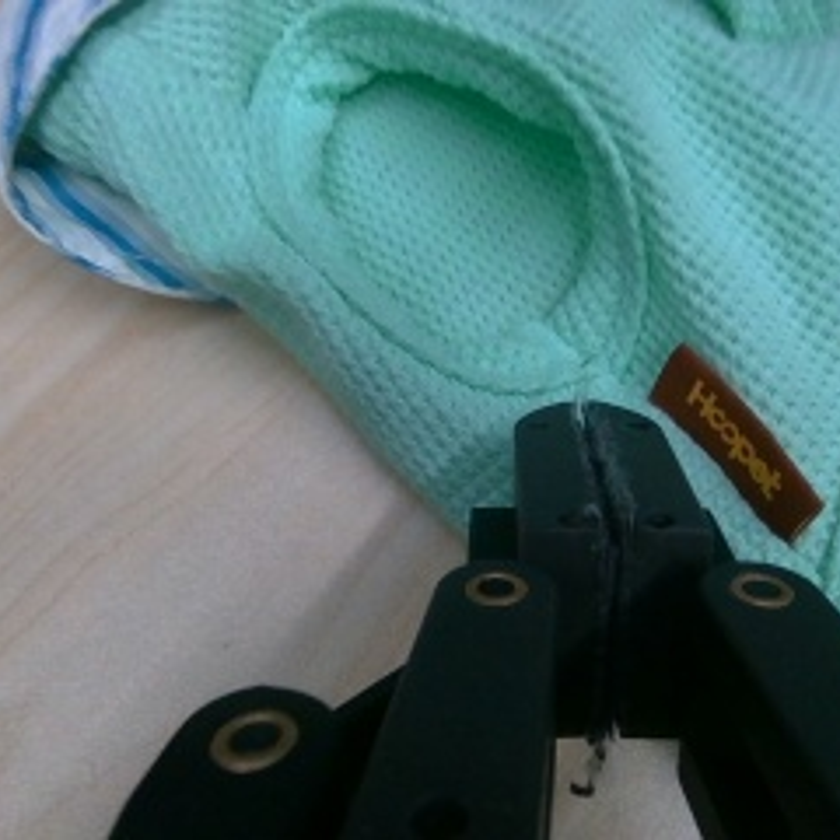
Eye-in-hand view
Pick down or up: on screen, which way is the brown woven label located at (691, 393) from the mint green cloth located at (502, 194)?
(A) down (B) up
A
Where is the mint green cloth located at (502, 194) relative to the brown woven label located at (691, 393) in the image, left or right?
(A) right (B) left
B
